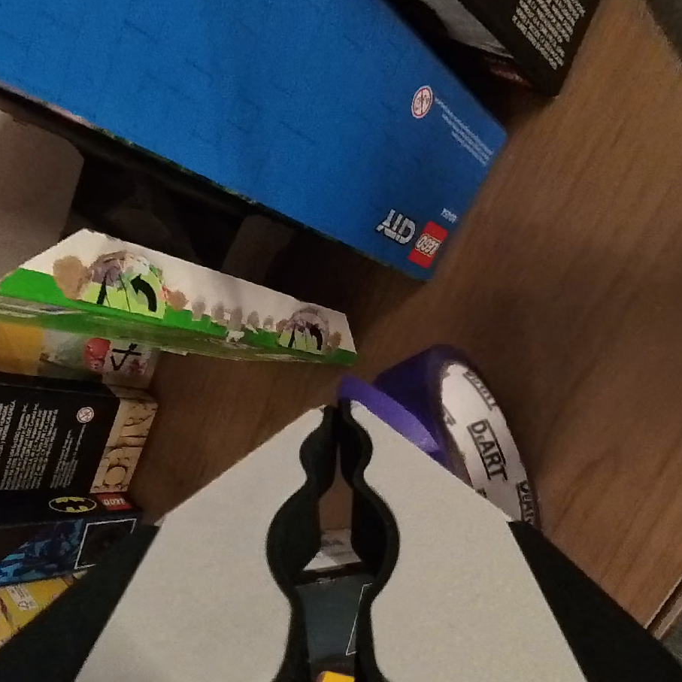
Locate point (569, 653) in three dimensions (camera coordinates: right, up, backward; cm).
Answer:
(2.8, -3.9, -6.8)

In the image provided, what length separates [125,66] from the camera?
177 millimetres

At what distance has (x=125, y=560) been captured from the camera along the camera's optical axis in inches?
3.33

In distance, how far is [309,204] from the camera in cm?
24.2

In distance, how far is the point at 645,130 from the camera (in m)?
0.270

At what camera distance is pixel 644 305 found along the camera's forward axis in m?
0.254

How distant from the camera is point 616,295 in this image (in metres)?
0.262

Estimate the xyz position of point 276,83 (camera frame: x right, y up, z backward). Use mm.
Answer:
(-20, 75, -211)

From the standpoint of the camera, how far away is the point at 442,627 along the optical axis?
7.2cm

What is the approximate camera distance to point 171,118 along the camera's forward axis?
19.2 cm

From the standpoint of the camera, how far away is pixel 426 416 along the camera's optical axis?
0.199 m

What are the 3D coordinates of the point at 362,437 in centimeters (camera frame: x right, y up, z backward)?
(0.5, -2.0, -11.7)
